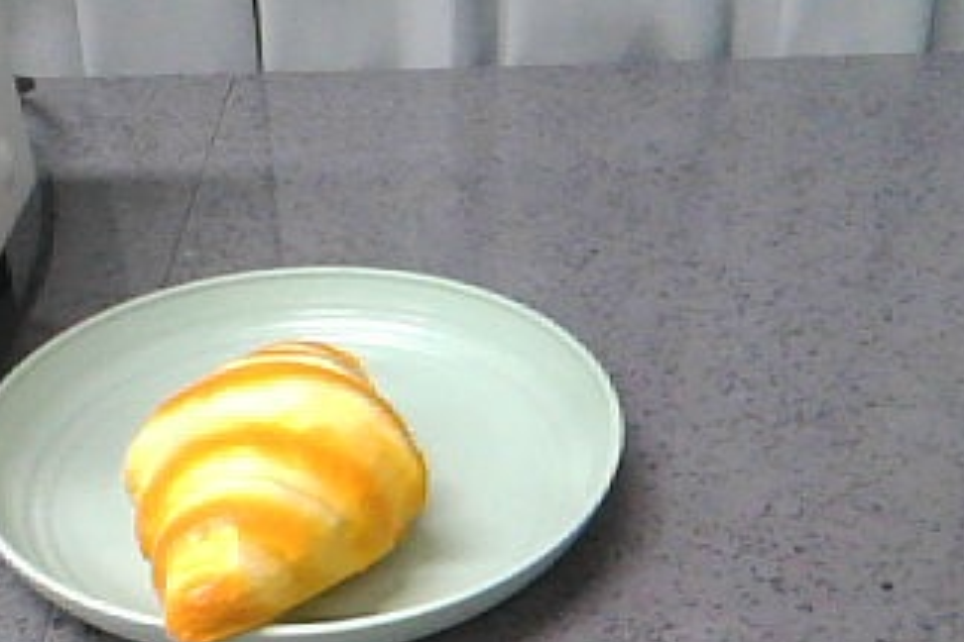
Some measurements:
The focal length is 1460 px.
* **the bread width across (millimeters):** 76
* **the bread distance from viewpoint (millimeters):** 369
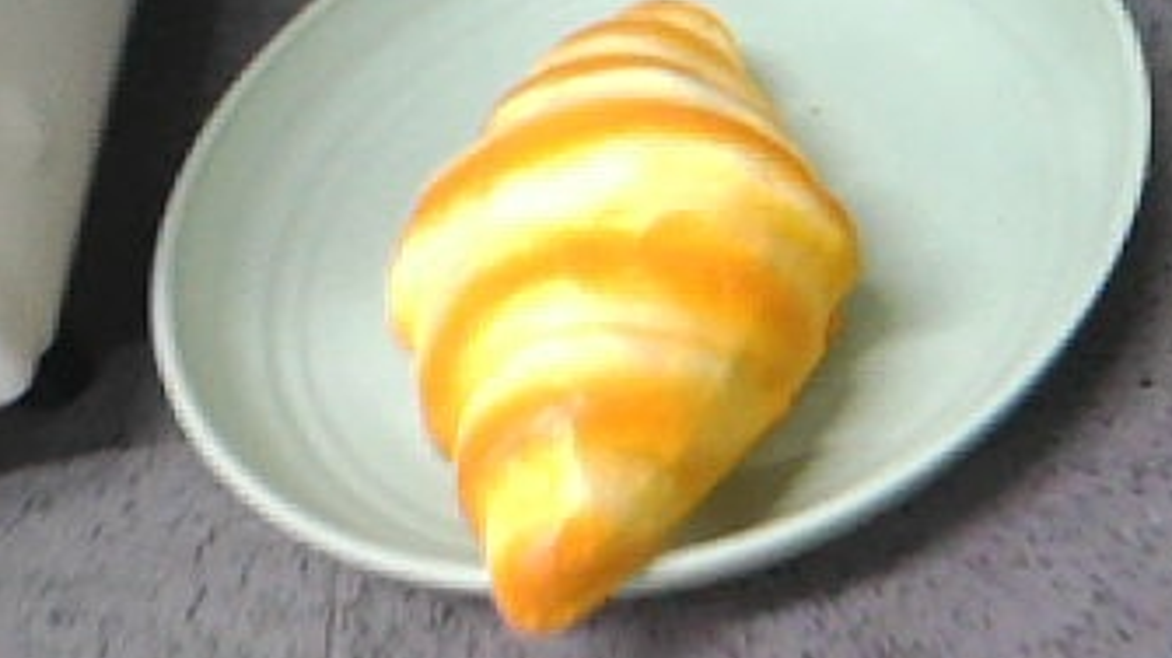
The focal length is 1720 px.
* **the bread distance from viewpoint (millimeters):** 274
